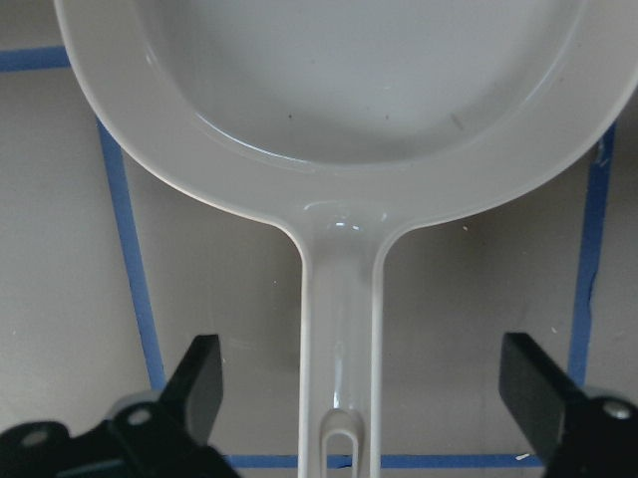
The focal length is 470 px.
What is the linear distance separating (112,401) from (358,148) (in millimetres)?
209

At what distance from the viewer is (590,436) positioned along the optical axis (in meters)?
0.08

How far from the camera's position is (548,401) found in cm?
11.4

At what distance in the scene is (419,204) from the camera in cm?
20.5

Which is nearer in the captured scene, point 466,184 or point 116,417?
point 116,417

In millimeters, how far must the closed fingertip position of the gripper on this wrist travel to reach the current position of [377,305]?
48

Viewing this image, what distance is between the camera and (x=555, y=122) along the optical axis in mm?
199

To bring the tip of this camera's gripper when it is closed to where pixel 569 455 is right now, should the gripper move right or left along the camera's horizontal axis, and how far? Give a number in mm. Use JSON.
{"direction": "right", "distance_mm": 30}

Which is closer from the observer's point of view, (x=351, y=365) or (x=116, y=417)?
(x=116, y=417)

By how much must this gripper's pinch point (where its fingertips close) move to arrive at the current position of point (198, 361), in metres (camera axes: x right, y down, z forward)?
(-0.046, -0.005, -0.035)

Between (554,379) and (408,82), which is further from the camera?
(408,82)

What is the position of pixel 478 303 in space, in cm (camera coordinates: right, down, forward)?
(8.0, 3.5, 24.7)

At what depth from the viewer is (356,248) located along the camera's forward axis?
20.4cm

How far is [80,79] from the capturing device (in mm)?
190

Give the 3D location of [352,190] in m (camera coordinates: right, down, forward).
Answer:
(0.012, -0.022, 0.217)

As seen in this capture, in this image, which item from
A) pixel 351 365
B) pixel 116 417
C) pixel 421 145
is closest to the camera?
pixel 116 417

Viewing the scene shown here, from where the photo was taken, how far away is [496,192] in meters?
0.20

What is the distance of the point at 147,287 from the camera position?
0.836ft

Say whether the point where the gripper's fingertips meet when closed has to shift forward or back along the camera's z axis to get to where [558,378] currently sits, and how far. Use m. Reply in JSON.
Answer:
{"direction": "back", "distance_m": 0.045}

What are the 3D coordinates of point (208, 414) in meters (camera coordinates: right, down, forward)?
(-0.033, 0.050, 0.130)

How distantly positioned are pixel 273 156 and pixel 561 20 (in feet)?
0.46

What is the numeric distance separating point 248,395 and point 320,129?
158 millimetres

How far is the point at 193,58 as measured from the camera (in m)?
0.21

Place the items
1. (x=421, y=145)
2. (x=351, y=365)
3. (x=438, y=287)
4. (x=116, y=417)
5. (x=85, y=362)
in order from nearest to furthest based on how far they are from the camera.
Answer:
(x=116, y=417) → (x=351, y=365) → (x=421, y=145) → (x=438, y=287) → (x=85, y=362)

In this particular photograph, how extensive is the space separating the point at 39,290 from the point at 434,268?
217 millimetres

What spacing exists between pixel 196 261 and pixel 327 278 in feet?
0.27
